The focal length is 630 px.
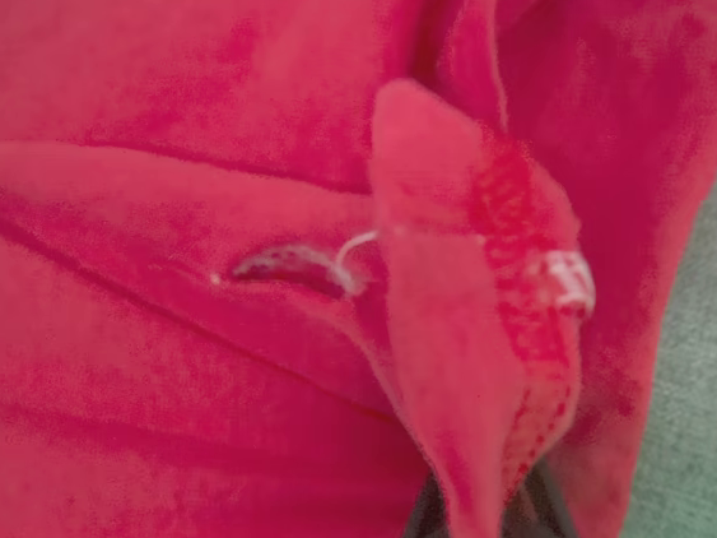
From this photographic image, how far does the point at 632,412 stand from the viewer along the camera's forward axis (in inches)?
3.45

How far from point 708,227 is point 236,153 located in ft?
0.265

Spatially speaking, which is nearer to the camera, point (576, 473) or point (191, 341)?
point (576, 473)

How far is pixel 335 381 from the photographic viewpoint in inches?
4.00

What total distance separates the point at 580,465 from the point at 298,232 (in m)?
0.058

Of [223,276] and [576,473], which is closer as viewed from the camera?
[576,473]

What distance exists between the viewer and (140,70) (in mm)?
131

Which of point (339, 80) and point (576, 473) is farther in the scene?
point (339, 80)

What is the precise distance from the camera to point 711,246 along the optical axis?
0.312 ft

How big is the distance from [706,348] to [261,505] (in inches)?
2.95

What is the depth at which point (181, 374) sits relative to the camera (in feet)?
0.361

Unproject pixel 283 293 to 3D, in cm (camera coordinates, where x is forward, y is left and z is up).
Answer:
(10.6, 1.2, -0.4)

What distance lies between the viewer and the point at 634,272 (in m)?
0.091

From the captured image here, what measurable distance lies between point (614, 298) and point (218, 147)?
0.240ft

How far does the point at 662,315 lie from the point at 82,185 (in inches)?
3.94

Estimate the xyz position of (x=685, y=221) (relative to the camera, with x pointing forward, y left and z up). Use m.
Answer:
(0.091, -0.049, 0.008)

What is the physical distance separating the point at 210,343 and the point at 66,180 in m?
0.040

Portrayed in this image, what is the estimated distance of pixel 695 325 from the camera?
0.092 metres

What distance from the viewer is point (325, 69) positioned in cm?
11.9

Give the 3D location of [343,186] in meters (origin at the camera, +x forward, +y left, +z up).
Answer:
(0.111, 0.002, 0.013)

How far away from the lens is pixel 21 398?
117mm
